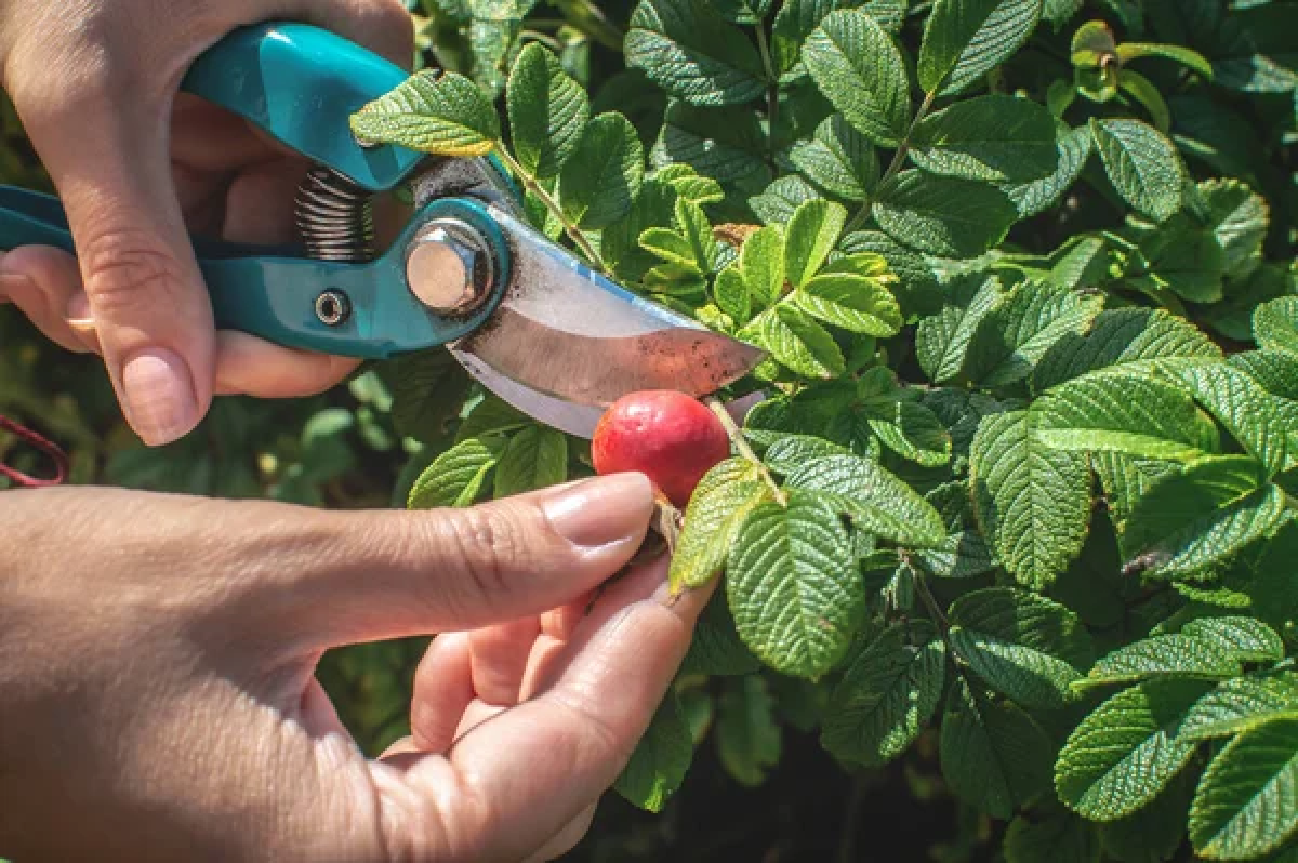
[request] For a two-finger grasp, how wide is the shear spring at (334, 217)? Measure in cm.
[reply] 1.3 cm
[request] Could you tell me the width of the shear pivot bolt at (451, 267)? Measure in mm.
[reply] 15 mm
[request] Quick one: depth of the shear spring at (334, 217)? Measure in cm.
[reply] 31.8 cm
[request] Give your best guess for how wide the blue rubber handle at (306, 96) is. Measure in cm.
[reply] 1.9 cm
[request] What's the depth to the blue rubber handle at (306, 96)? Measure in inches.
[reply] 12.0 in
